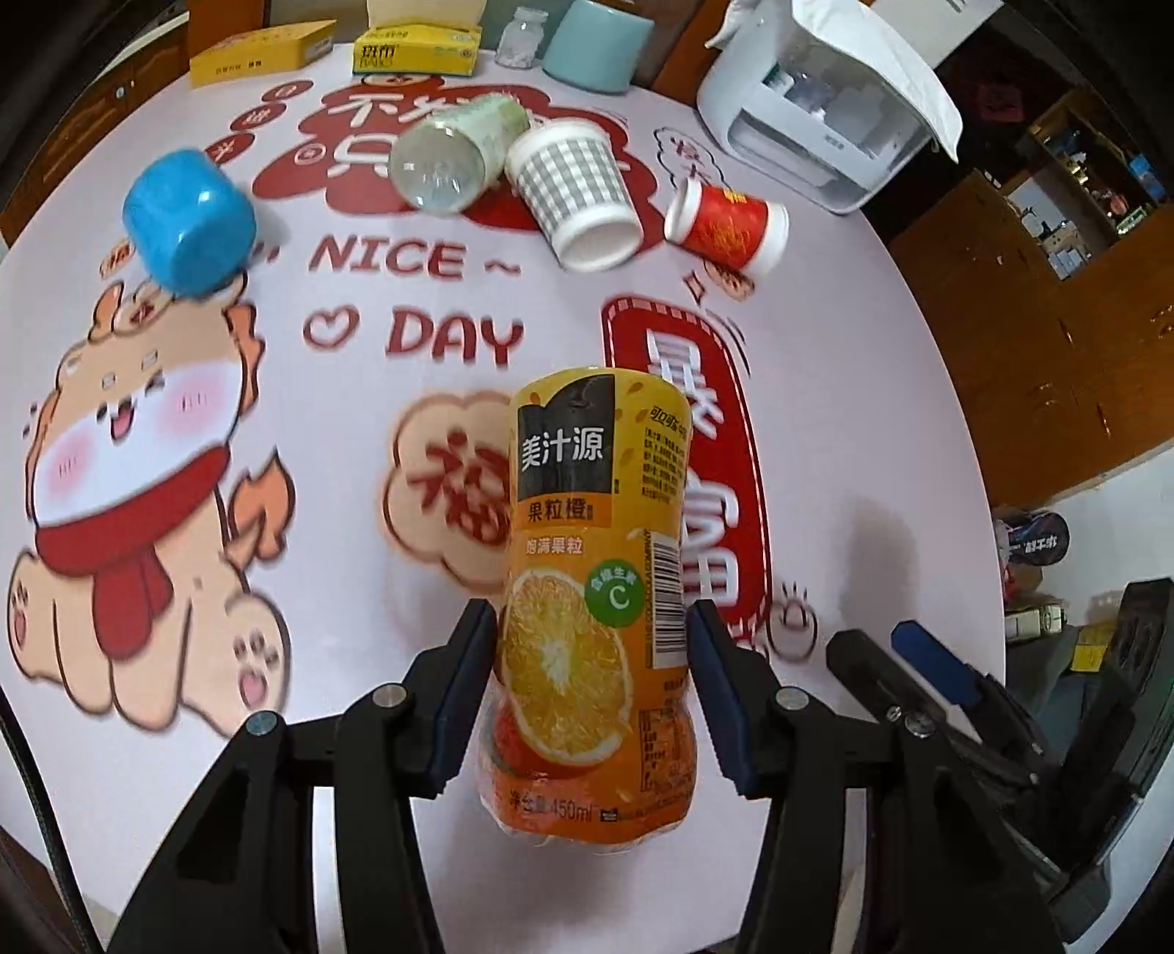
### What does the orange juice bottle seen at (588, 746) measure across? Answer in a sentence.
From the image, the width of the orange juice bottle seen at (588, 746) is estimated at 0.044m.

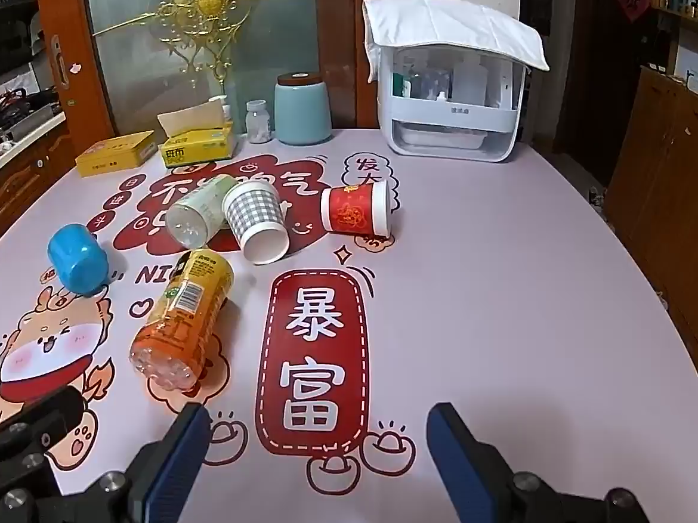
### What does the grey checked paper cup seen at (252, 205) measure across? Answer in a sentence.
From the image, the width of the grey checked paper cup seen at (252, 205) is estimated at 0.060m.

